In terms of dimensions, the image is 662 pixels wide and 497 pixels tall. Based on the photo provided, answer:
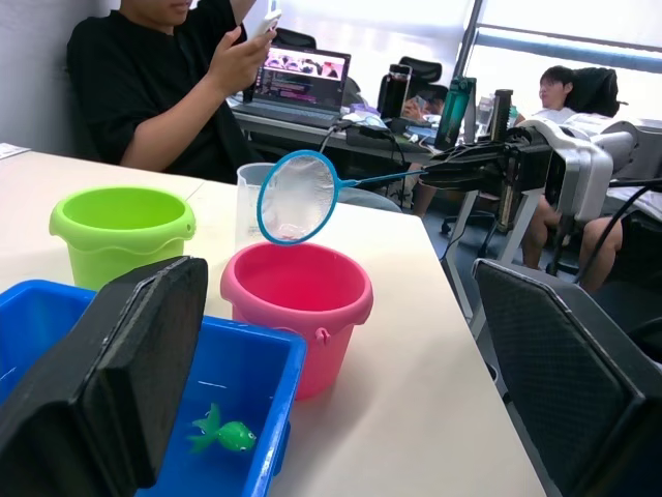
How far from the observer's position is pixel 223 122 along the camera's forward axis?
1.008 metres

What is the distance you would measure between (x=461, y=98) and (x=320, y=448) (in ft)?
3.721

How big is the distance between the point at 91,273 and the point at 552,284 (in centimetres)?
35.0

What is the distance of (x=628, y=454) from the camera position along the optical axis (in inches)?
2.23

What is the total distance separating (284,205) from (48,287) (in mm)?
181

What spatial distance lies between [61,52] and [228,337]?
0.878 m

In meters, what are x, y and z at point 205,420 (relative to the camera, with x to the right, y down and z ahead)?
(-0.081, 0.111, 0.263)

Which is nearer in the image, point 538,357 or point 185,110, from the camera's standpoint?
point 538,357

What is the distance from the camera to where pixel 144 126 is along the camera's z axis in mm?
826

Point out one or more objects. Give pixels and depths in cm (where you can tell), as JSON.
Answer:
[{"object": "open laptop", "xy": [302, 84]}, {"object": "person", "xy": [167, 93], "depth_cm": 88.7}]

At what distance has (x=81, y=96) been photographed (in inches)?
32.82

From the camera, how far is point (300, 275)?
365 millimetres

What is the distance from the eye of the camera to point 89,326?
0.200 feet

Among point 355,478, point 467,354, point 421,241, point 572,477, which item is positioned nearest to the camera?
point 572,477

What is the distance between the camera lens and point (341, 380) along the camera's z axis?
35.0cm

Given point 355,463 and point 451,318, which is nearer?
point 355,463

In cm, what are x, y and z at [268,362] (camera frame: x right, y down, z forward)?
(-4.0, 7.4, 26.2)

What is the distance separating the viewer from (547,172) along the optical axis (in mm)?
331
